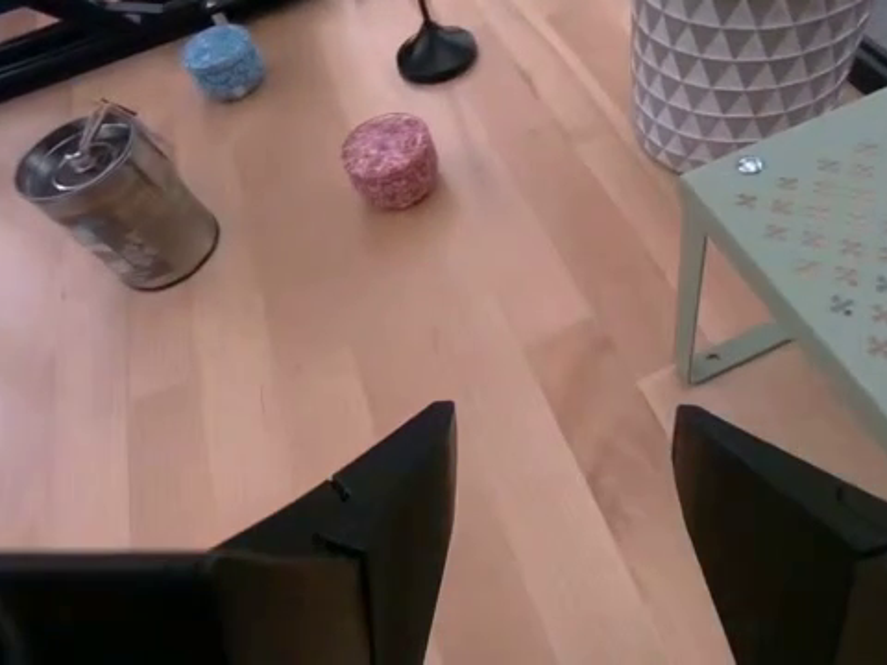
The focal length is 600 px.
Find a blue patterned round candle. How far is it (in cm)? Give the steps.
Position in the image: (218, 56)
Edges: (194, 78), (255, 47)
Apparent size = √((255 − 194)² + (78 − 47)²) = 68 px
True size ≈ 5.6 cm
Distance from the camera = focal length × true size ÷ apparent size = 600 × 5.6 ÷ 68 = 49.4 cm
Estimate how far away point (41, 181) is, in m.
0.35
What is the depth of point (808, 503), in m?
0.07
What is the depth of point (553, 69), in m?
0.48
